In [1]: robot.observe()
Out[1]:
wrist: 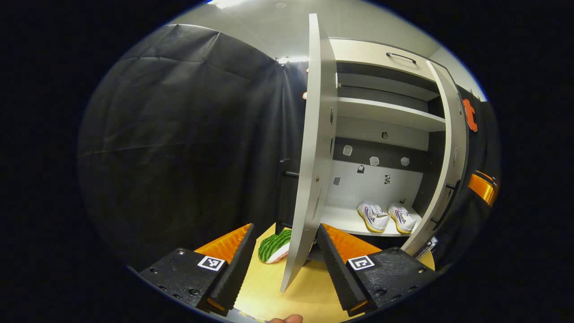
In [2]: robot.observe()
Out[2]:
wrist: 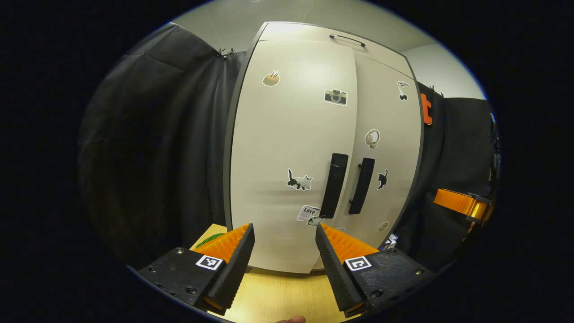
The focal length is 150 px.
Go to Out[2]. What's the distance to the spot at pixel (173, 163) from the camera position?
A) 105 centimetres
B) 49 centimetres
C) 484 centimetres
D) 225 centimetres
B) 49 centimetres
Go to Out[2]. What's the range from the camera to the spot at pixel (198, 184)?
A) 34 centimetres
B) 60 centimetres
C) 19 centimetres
B) 60 centimetres
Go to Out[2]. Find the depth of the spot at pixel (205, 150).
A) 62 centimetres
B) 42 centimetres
A) 62 centimetres
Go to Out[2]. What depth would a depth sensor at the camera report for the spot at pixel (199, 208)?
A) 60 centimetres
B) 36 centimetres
A) 60 centimetres
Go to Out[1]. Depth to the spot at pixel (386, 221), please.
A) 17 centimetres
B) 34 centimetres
B) 34 centimetres
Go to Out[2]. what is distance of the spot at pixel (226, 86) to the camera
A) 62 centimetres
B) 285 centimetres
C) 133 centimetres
A) 62 centimetres
